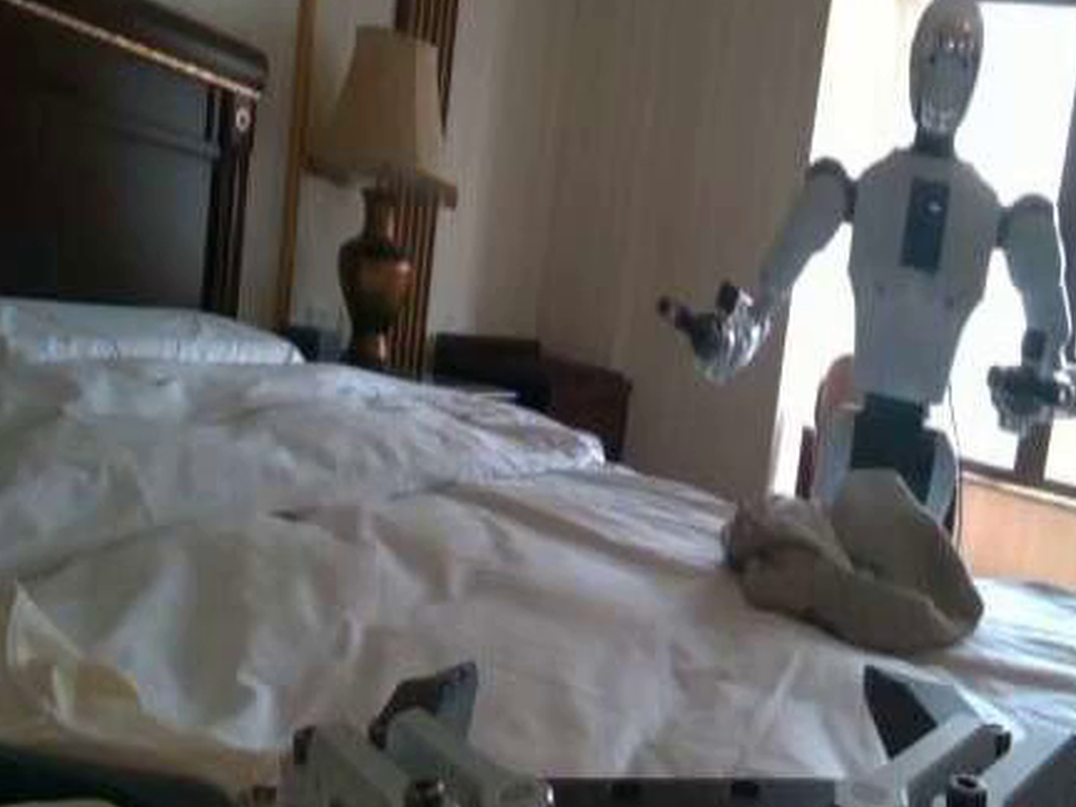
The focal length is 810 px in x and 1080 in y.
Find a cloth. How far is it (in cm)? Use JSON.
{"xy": [882, 606], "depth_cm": 96.5}
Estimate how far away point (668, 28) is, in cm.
357.5
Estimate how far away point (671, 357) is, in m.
3.54
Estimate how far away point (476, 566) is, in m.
0.93
